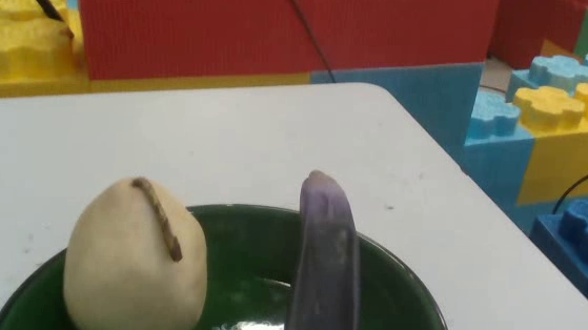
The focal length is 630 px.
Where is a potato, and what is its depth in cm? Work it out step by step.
Position in the image: (136, 269)
Edge pixels: (65, 262), (207, 272)
Size in pixels = √((207 − 65)² + (272 − 262)²) = 142 px
True size ≈ 6.7 cm
Depth = focal length × true size / size in pixels = 630 × 6.7 / 142 = 29.7 cm
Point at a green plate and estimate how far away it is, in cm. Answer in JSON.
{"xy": [420, 320], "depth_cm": 34.4}
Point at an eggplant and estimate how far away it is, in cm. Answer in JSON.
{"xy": [326, 300], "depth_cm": 31.5}
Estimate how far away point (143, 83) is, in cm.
84.7
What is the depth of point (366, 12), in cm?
90.7
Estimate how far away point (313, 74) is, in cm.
92.8
